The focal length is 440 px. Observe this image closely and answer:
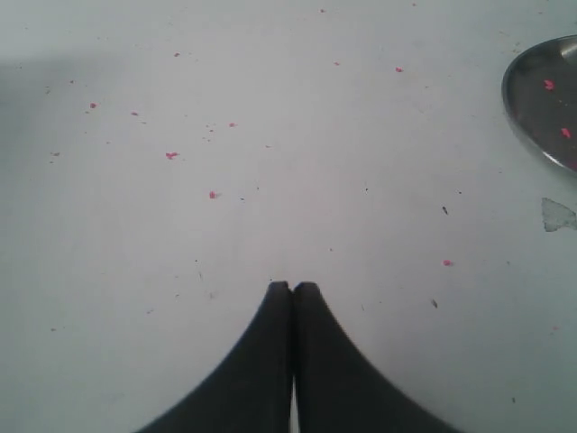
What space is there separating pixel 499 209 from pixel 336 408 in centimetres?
28.1

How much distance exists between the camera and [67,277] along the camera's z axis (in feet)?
0.913

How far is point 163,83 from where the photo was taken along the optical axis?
0.438m

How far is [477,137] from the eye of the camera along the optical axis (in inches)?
14.33

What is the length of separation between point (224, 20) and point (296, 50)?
0.375ft

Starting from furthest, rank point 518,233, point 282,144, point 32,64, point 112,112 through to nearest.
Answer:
point 32,64, point 112,112, point 282,144, point 518,233

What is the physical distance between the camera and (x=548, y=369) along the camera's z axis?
229 mm

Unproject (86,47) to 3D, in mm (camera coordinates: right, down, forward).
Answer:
(-222, -165, 495)

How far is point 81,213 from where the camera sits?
31.6cm

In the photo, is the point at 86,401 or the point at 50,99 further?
the point at 50,99

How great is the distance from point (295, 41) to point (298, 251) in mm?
289

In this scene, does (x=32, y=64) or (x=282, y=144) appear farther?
(x=32, y=64)

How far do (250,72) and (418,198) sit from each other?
22.3cm

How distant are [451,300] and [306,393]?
0.691 feet

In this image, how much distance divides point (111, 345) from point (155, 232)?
0.266 feet

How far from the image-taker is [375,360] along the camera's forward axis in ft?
0.773

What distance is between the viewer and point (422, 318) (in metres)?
0.251

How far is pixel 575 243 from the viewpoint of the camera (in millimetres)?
286

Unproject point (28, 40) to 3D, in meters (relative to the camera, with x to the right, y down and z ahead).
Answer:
(-0.296, -0.179, 0.513)

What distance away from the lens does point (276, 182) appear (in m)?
0.333

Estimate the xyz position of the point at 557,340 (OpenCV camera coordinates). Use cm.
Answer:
(14.5, 7.7, 24.0)

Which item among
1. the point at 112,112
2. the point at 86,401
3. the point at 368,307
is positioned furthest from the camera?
the point at 112,112

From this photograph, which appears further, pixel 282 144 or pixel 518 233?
pixel 282 144
